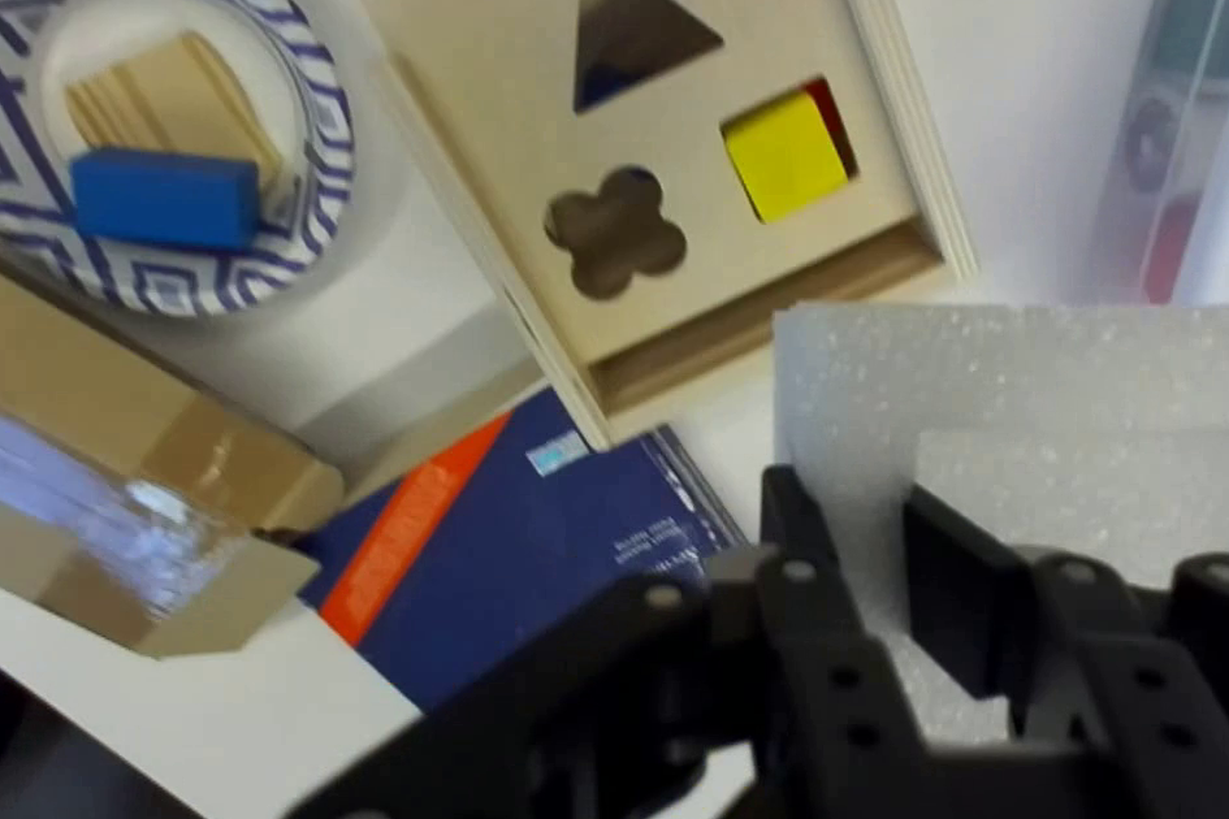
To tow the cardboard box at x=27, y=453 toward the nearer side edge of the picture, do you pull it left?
yes
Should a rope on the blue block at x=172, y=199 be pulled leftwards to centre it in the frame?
no
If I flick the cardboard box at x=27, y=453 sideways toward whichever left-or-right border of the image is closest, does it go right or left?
left
